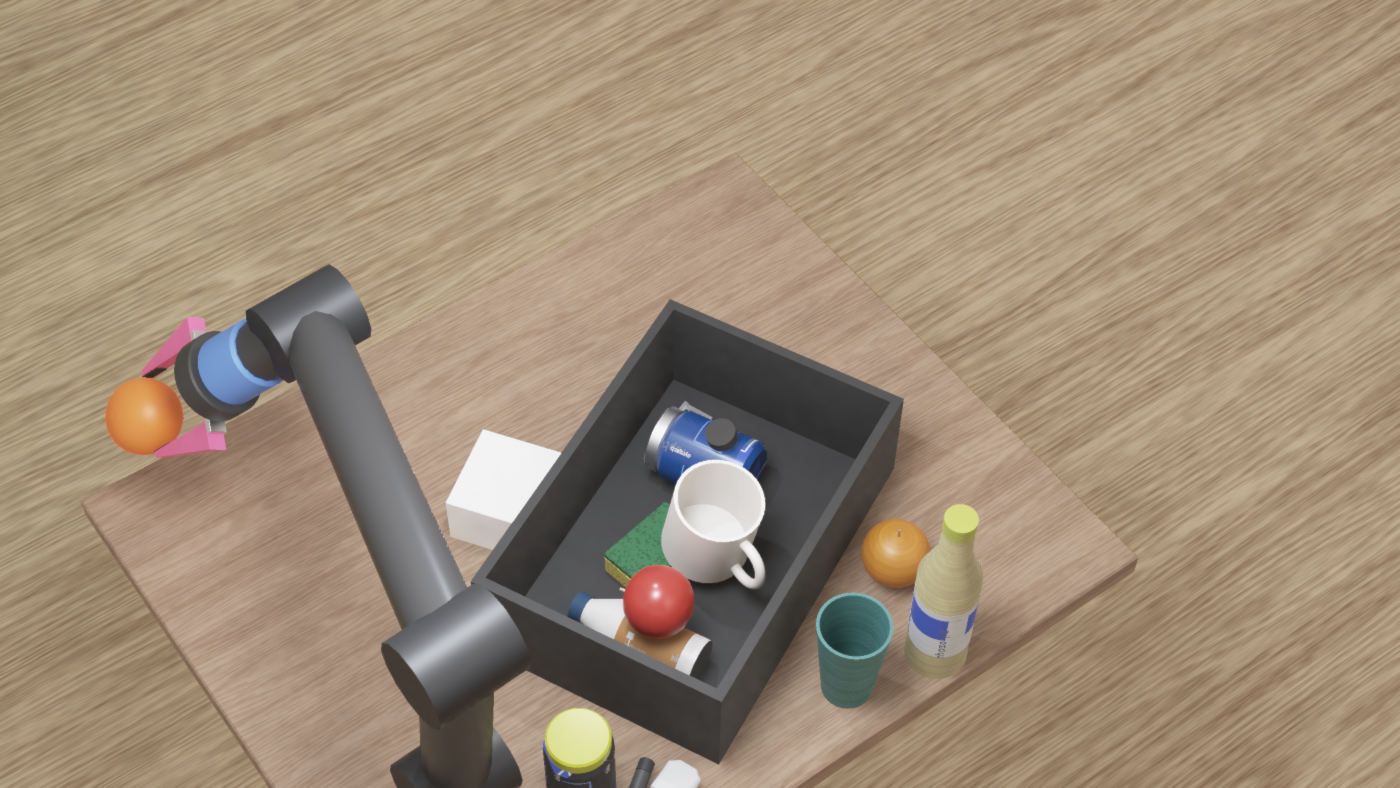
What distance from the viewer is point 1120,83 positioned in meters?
3.724

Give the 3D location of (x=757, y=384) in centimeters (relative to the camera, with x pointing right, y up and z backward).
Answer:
(5.8, 1.0, -222.8)

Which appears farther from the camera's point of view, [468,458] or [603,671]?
[468,458]

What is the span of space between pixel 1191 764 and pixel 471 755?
1494mm

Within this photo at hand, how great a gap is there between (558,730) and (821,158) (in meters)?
1.845

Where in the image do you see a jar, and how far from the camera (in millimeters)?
(579, 751), 1917 millimeters

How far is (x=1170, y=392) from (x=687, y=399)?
4.194 feet

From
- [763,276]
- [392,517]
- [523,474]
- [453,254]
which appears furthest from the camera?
[453,254]

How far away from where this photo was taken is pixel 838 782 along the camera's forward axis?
9.636 feet

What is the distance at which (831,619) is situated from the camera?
2033 mm

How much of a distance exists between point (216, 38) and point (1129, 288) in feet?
5.238

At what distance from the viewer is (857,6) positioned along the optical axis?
12.558 feet

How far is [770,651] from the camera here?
204.3 centimetres

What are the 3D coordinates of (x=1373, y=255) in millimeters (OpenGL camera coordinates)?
(1074, 221, -3502)

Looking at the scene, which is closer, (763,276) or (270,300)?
(270,300)

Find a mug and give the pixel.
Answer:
[715, 524]

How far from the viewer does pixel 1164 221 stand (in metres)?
3.540

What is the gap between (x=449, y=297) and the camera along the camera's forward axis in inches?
134.91

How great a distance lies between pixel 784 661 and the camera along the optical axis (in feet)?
6.894
